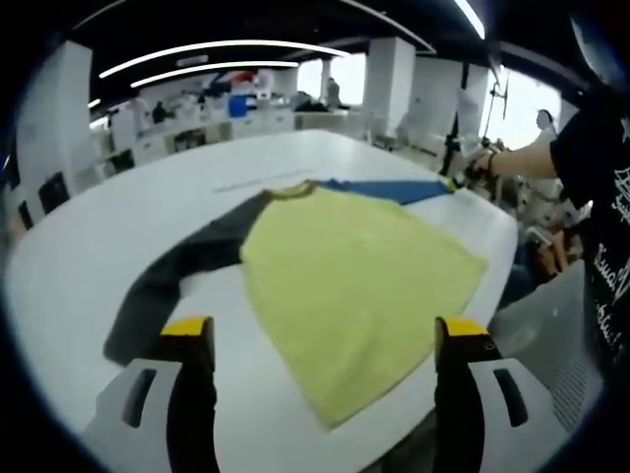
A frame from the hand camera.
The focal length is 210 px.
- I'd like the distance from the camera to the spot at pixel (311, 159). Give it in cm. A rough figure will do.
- around 68 centimetres
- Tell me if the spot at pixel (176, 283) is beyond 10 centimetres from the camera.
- yes
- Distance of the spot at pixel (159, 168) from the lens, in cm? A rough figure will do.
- around 61 centimetres
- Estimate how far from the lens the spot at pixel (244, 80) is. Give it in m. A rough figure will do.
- around 4.64 metres
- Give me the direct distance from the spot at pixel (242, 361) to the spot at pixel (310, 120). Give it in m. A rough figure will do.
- around 3.20 metres
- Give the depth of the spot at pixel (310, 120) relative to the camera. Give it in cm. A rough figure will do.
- around 282 centimetres
